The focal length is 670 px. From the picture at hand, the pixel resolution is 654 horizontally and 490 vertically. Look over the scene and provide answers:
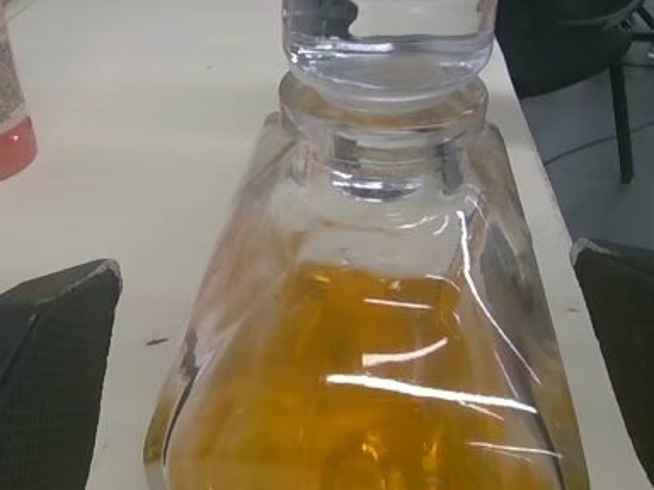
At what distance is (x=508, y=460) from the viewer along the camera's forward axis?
0.103 meters

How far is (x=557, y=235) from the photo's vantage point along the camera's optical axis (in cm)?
21.9

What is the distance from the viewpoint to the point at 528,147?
0.312 m

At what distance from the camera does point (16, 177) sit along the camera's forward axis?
33.4 centimetres

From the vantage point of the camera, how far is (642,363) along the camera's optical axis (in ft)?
0.274

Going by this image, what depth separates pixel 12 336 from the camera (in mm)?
67

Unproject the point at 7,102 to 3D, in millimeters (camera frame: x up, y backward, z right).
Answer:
(71, -321, -160)

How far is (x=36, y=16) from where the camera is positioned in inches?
20.97

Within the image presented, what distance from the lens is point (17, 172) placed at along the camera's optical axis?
338 mm

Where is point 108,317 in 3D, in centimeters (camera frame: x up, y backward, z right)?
(-1.0, -9.2, -3.1)
